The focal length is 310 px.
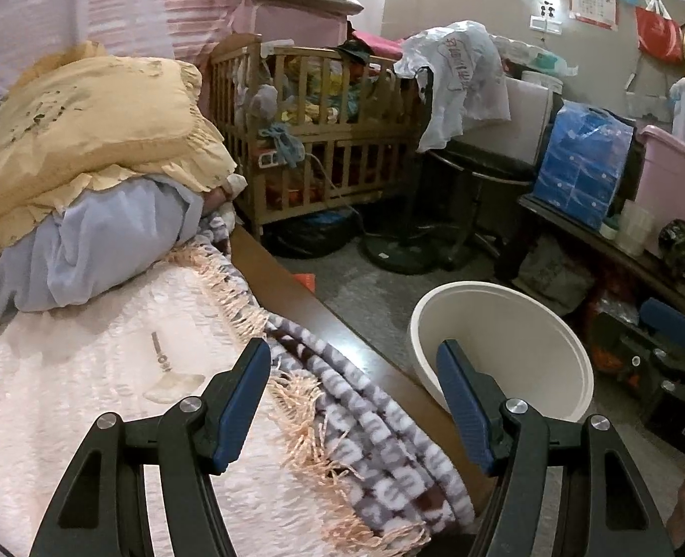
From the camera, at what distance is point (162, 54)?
0.490 m

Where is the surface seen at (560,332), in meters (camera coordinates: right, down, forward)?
(0.325, 0.083, 0.375)

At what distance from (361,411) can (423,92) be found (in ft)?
3.784

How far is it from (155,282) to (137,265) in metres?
0.039

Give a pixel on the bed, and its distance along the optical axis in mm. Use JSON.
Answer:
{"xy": [107, 394], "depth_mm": 250}

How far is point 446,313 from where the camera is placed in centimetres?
43.8

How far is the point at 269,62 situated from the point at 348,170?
53.3 centimetres

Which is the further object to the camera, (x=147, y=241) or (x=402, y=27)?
(x=402, y=27)

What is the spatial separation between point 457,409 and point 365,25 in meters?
2.229

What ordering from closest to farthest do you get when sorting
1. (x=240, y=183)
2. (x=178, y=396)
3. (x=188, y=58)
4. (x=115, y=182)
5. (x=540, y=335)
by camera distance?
(x=178, y=396) < (x=115, y=182) < (x=540, y=335) < (x=240, y=183) < (x=188, y=58)

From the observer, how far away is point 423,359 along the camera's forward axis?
308 mm

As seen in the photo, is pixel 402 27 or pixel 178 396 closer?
pixel 178 396

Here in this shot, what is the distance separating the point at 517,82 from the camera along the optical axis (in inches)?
34.03

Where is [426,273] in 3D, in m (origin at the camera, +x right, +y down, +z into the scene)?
(0.350, -0.021, 1.253)

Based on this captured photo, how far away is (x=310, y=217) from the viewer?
1.201 m

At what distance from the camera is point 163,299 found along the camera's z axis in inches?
13.73

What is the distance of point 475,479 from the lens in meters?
0.207

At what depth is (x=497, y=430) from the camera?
0.221 ft
